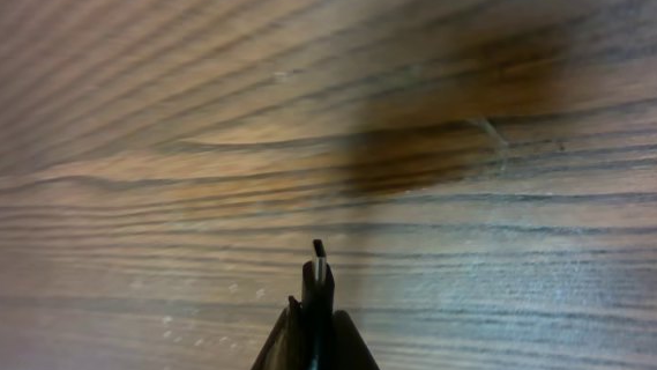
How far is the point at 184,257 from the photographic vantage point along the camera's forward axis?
6.40 inches

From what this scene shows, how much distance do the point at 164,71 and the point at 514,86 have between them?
0.365ft

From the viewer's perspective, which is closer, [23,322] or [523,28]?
[523,28]

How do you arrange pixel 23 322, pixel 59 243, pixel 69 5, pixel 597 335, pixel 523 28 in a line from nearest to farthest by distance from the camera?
pixel 523 28, pixel 597 335, pixel 69 5, pixel 59 243, pixel 23 322

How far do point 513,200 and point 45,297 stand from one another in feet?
0.840

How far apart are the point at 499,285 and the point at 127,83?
147 millimetres

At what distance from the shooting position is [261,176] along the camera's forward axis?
0.132m

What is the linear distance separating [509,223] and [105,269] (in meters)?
0.186

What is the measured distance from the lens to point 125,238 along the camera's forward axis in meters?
0.172

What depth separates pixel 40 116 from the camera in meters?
0.162

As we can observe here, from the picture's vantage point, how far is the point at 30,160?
0.578ft

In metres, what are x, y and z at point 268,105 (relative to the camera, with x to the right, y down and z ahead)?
(-0.019, -0.025, 0.121)

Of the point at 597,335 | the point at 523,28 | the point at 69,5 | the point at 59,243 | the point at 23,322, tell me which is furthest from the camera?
the point at 23,322

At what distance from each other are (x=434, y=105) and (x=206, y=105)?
7.7 cm

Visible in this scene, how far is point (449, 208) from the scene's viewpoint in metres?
0.112

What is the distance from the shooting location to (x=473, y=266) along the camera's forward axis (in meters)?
0.116

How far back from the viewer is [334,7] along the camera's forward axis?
103mm

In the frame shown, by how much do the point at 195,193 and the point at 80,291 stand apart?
116 millimetres

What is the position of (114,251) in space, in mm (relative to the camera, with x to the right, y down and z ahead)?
(-103, 32, 179)

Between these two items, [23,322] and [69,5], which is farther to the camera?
[23,322]

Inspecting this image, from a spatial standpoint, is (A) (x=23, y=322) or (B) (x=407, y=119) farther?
(A) (x=23, y=322)

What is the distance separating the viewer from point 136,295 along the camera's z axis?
0.608ft

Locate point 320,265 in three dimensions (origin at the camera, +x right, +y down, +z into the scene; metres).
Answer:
(-0.002, 0.020, 0.093)
